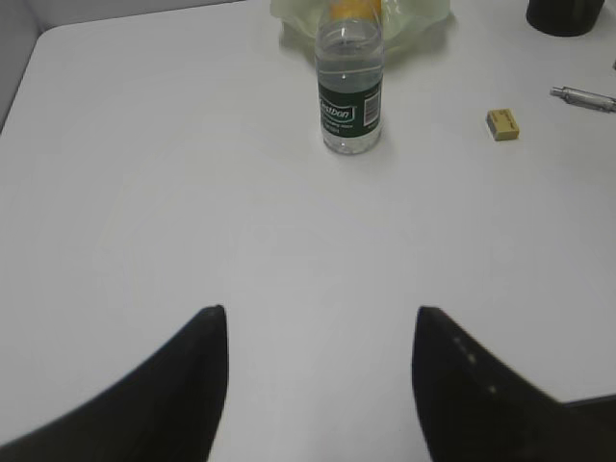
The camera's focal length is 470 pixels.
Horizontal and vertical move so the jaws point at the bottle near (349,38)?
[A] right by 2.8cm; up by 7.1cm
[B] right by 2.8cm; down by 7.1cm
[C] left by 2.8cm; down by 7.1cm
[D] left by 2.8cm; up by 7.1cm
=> [A] right by 2.8cm; up by 7.1cm
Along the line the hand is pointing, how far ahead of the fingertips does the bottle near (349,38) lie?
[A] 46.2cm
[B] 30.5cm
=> [B] 30.5cm
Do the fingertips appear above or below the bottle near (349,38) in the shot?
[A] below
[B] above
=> [A] below
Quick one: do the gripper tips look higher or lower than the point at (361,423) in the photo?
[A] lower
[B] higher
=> [B] higher
